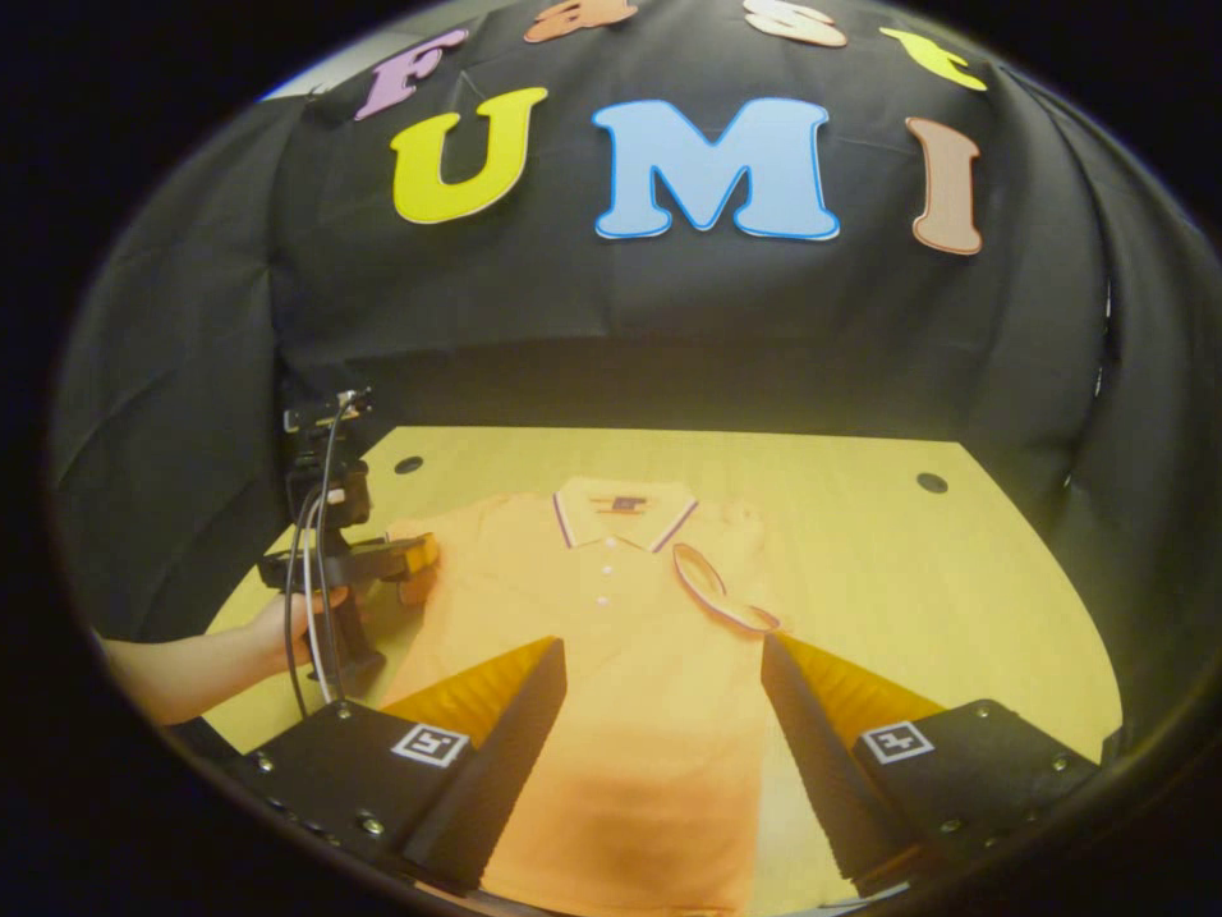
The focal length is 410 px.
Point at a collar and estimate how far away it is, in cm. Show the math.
Location: (647, 522)
Endpoints: (557, 511), (686, 517)
Span in pixels = √((686 - 557)² + (517 - 511)²) = 129 px
Physical span ≈ 15.3 cm
Distance from the camera = focal length · physical span / span in pixels = 410 · 15.3 / 129 = 48.6 cm
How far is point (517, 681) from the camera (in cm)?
10.8
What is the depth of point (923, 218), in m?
0.411
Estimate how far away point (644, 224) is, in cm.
48.3
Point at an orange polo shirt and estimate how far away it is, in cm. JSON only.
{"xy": [642, 701], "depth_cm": 27.7}
